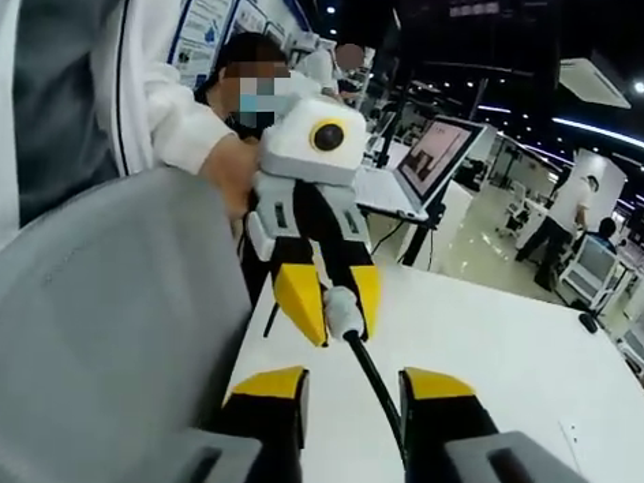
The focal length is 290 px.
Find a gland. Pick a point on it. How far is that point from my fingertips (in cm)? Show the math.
Where the fingertips would meet: pixel (365, 373), depth ≈ 12.5 cm
Gland: pixel (341, 313), depth ≈ 15.2 cm
Forward = object depth - fingertip depth = 15.2 - 12.5 = 2.7 cm
Right of the fingertips ≈ -1.2 cm
Down from the fingertips ≈ -2.4 cm
Total distance = sqrt(forward^2 + right^2 + down^2) = sqrt(2.7^2 + (-1.2)^2 + (-2.4)^2) = 3.8 cm
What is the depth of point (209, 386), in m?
0.29
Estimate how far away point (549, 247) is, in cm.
301.4
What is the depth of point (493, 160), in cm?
515.3
